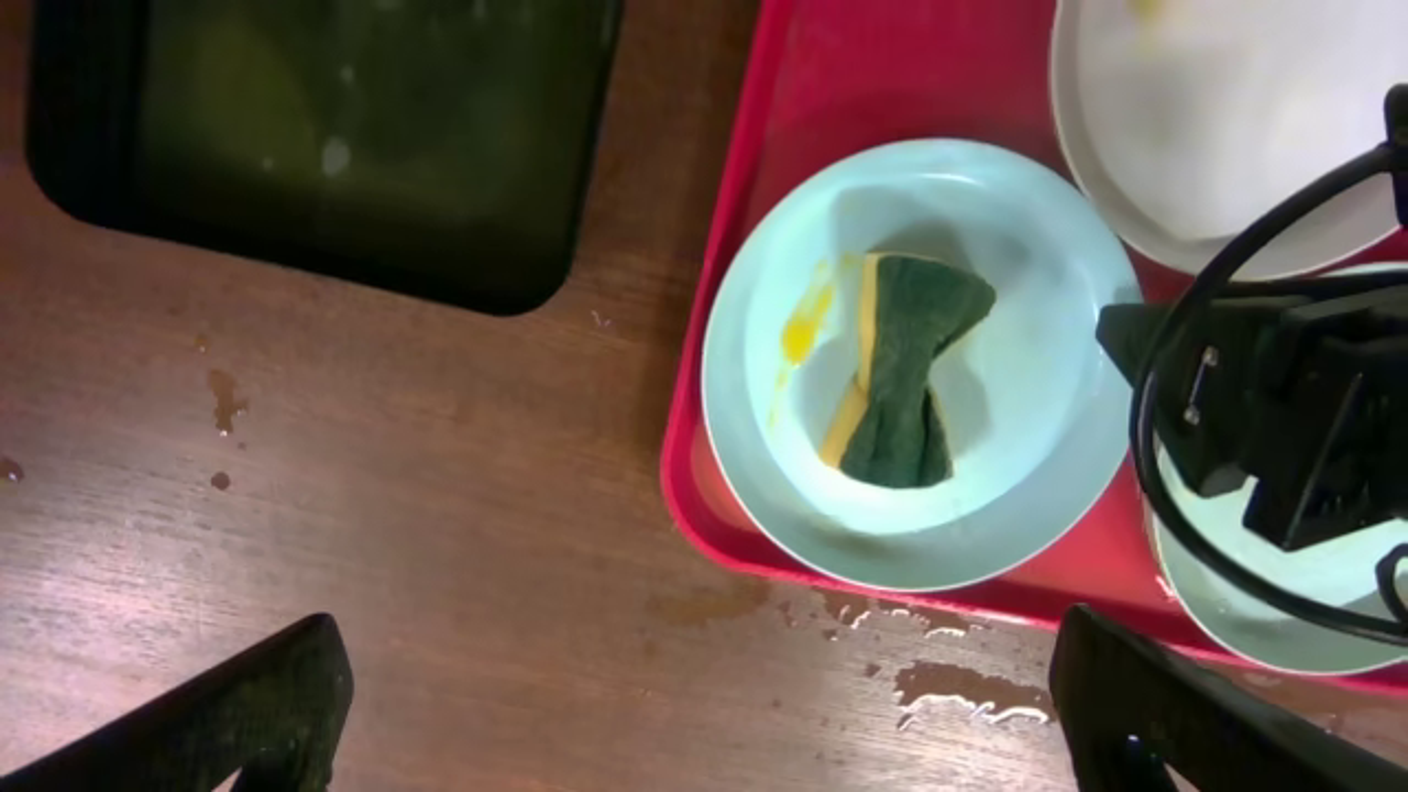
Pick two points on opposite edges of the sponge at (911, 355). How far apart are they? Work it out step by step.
Physical span ≈ 9.1 cm
Opposite edges: (879, 485), (935, 261)
Span in pixels = √((935 − 879)² + (485 − 261)²) = 231 px
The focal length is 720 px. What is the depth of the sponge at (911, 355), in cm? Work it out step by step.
Depth = focal length × physical span / span in pixels = 720 × 9.1 / 231 = 28.4 cm
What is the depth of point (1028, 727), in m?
0.347
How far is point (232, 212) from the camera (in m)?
0.286
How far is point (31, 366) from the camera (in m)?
0.292
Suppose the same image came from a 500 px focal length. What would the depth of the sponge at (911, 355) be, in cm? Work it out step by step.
Depth = focal length × physical span / span in pixels = 500 × 9.1 / 231 = 19.7 cm
